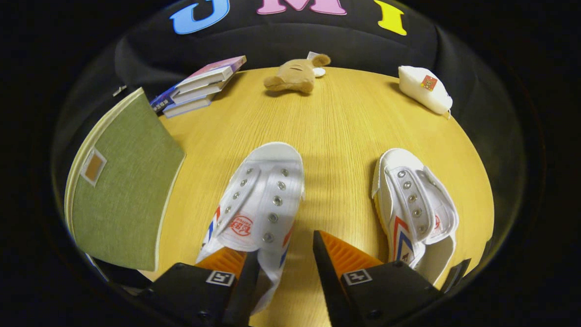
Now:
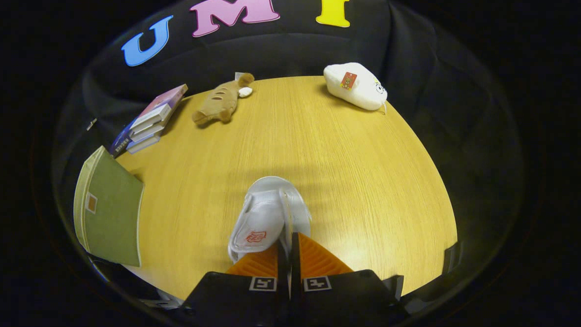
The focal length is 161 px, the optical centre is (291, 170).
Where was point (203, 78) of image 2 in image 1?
[263, 55]
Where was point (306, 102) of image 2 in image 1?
[383, 94]
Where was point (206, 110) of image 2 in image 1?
[285, 77]
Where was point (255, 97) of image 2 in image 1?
[328, 79]
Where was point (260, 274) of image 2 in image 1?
on the gripper
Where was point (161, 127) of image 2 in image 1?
[218, 89]
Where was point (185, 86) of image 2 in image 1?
[244, 58]
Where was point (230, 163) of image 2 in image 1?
[325, 135]
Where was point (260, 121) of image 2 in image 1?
[346, 101]
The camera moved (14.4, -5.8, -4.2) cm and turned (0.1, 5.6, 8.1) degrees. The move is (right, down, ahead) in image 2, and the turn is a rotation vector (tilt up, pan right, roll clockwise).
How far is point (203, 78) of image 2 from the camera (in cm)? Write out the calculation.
Match in image 1: (263, 55)
Lens distortion: too large to triangulate
Estimated depth ~ 53.4 cm
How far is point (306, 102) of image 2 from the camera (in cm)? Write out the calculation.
Match in image 1: (383, 94)
Lens distortion: too large to triangulate
Estimated depth ~ 41.1 cm
